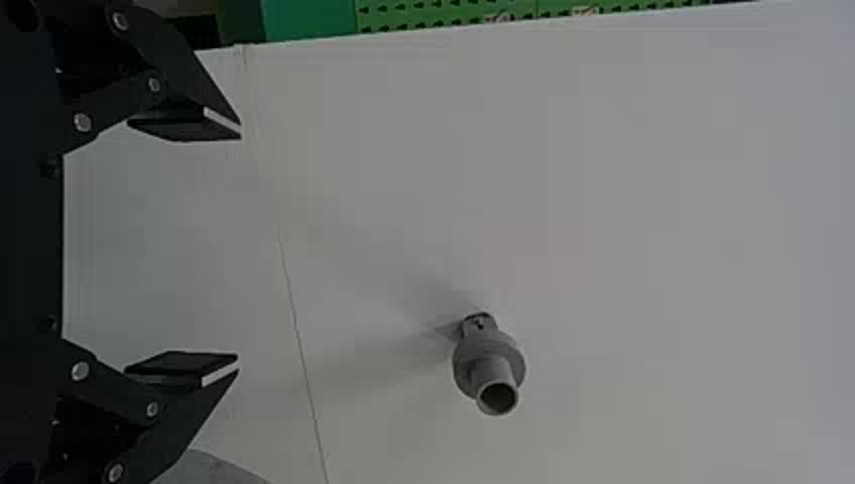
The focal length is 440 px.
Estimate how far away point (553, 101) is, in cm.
41.9
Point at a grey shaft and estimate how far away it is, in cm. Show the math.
Pixel: (491, 374)
Edges: (485, 358), (504, 413)
Size in pixels = sqrt((504 - 485)^2 + (413 - 358)^2) = 58 px
Real size ≈ 5.2 cm
Distance from the camera = focal length * real size / size in pixels = 440 * 5.2 / 58 = 39.4 cm
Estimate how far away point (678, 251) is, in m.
0.467
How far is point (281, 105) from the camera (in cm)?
41.1
